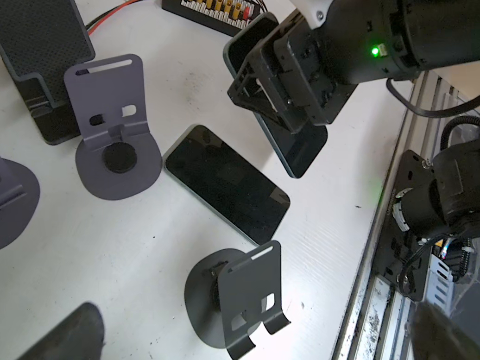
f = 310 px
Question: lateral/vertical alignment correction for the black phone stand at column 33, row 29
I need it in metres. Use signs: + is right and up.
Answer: (-0.186, +0.050)

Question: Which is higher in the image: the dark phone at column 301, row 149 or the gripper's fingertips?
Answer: The dark phone at column 301, row 149.

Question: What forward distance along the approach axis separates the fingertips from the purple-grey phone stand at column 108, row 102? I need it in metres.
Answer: 0.190

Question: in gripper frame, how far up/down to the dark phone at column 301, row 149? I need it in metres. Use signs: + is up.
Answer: -0.063

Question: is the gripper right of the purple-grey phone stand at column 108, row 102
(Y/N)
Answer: Y.

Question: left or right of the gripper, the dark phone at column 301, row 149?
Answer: right

